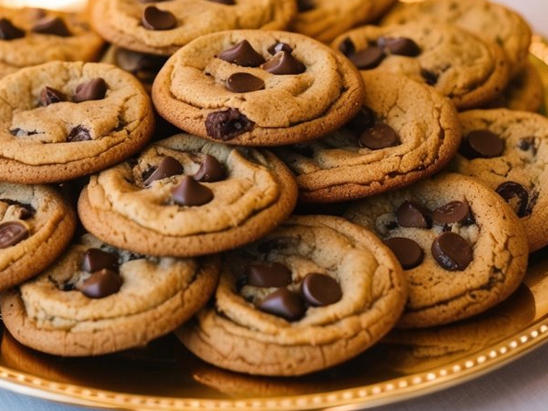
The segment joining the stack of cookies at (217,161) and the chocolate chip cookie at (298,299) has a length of 2.4 inches.
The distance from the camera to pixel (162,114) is 25.1 inches.
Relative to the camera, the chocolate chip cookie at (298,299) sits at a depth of 23.4 inches.
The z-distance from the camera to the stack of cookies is 24.7 inches.
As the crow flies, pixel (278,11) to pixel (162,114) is 3.8 inches.
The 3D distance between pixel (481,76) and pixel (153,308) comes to 7.3 inches.
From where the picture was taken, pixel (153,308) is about 23.1 inches away.
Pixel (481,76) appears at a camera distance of 27.3 inches.
